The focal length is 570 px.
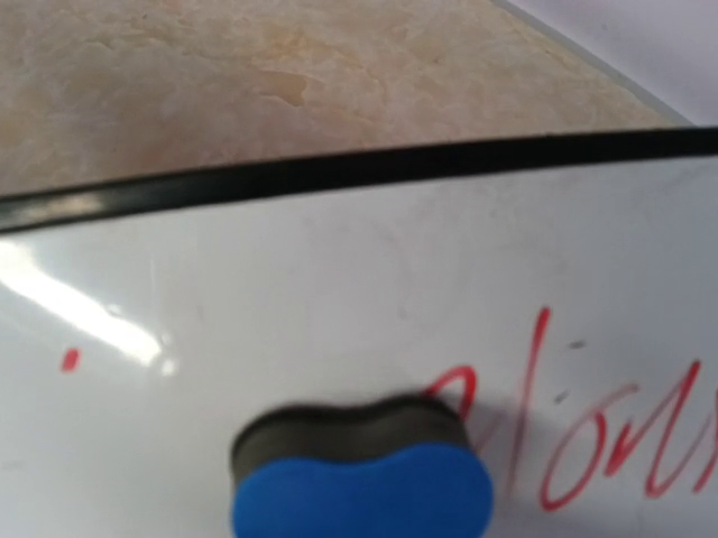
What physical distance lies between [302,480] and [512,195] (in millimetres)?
54

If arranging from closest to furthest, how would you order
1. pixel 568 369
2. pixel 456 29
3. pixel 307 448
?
1. pixel 307 448
2. pixel 568 369
3. pixel 456 29

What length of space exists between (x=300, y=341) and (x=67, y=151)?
1.049 ft

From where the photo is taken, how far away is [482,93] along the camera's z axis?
38.8cm

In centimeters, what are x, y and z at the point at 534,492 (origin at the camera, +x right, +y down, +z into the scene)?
(3.4, 4.2, 10.1)

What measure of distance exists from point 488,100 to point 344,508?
0.359 metres

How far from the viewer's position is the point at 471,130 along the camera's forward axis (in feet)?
1.216

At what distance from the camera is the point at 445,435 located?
7.9 cm

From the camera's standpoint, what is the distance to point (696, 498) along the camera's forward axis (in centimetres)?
11.3

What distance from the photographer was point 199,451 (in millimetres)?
89

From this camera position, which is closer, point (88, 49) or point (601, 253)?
point (601, 253)

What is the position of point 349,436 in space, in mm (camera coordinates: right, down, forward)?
(-1, 25, 82)

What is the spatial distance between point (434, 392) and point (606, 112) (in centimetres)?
36.9

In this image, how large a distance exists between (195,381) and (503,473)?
0.057 metres

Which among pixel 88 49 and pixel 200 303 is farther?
pixel 88 49

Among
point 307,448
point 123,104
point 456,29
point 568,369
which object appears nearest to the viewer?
point 307,448

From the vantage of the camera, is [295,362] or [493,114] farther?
[493,114]

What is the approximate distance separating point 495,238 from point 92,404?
0.227 feet

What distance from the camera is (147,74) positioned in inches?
14.75

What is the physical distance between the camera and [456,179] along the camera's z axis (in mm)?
88

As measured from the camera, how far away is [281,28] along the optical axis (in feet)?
1.324

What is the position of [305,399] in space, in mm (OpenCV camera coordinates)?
(-8, 21, 90)

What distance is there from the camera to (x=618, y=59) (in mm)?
430
